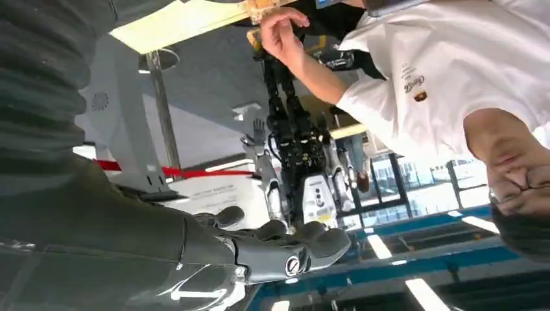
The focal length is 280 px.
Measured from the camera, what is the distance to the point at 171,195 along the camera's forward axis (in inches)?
53.49

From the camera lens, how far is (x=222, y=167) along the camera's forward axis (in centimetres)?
758.2
